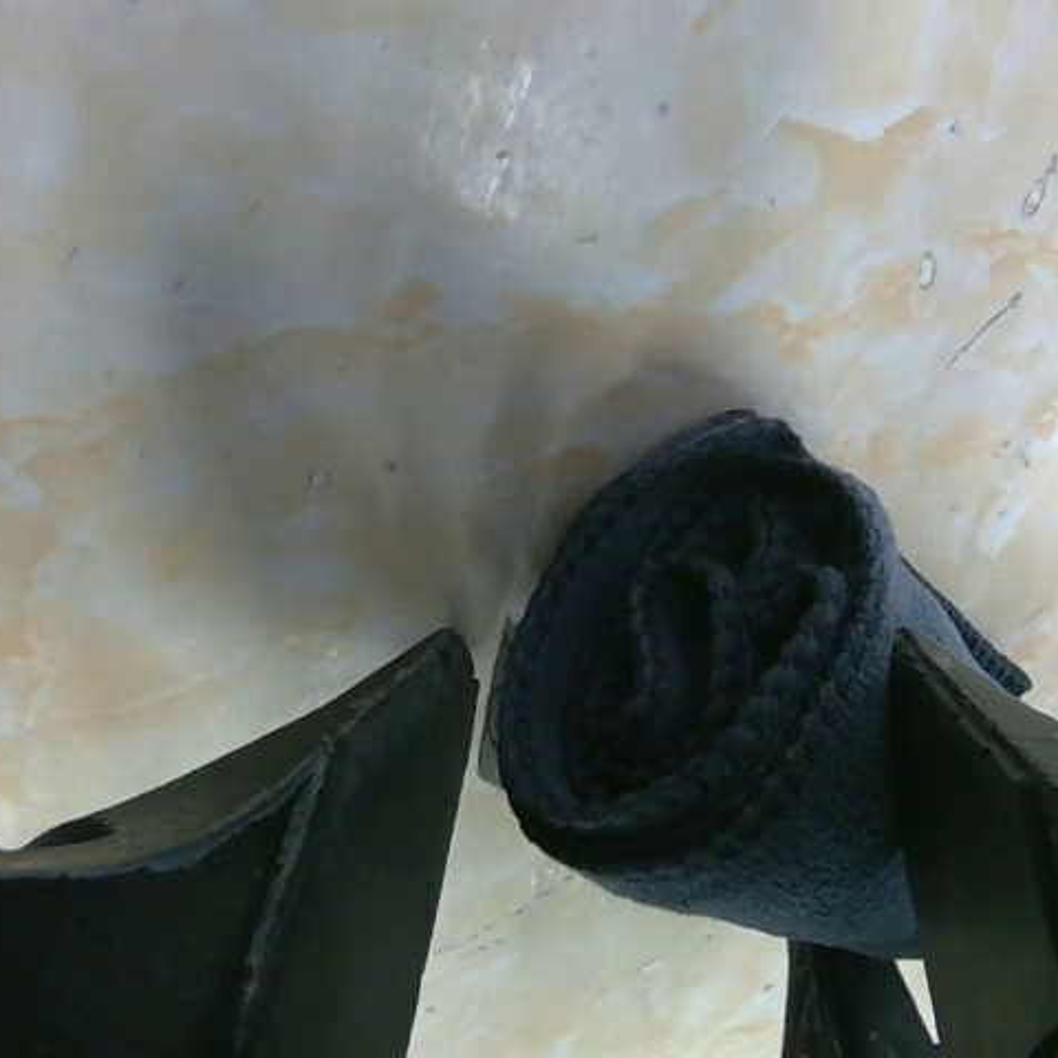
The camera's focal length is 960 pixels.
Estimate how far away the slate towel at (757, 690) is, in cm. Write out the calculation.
Actual size ≈ 6.6 cm
Endpoints: (669, 906), (845, 475)
Apparent size = √((845 − 669)² + (906 − 475)²) = 466 px
Depth = focal length × actual size / apparent size = 960 × 6.6 / 466 = 13.6 cm
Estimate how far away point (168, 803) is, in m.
0.08
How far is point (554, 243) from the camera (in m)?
0.12
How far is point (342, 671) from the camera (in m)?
0.14
